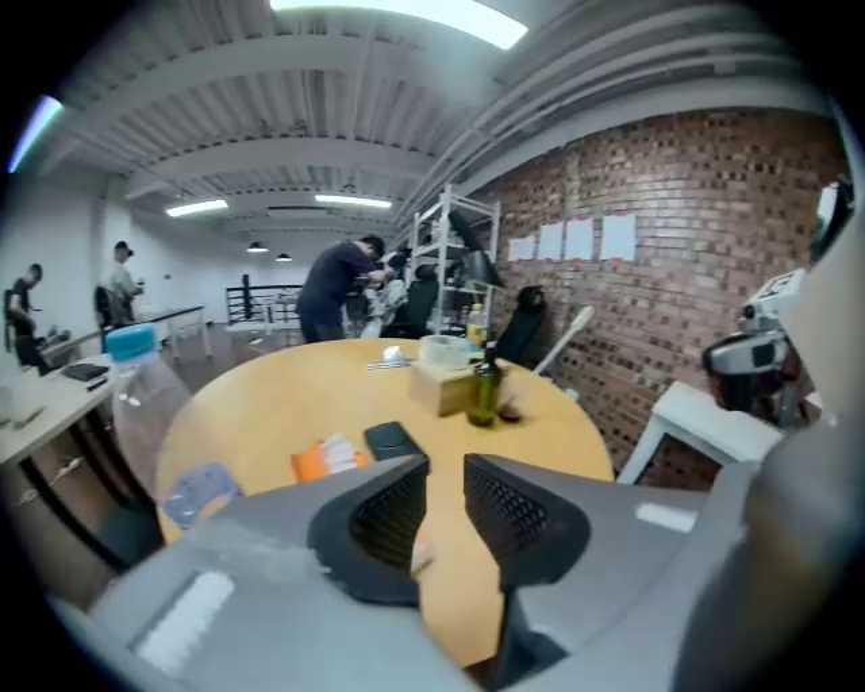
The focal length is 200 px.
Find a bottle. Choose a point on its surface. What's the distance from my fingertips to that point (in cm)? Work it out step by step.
Where the fingertips would meet: pixel (452, 445), depth ≈ 11.0 cm
Bottle: pixel (488, 373), depth ≈ 36.1 cm
Forward = object depth - fingertip depth = 36.1 - 11.0 = 25.1 cm
Right of the fingertips ≈ 8.3 cm
Down from the fingertips ≈ -1.3 cm
Straight-line distance = √(forward² + right² + down²) = √(25.1² + 8.3² + (-1.3)²) = 26.5 cm
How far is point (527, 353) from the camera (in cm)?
176.2
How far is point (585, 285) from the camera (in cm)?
120.0
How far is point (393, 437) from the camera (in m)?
0.32
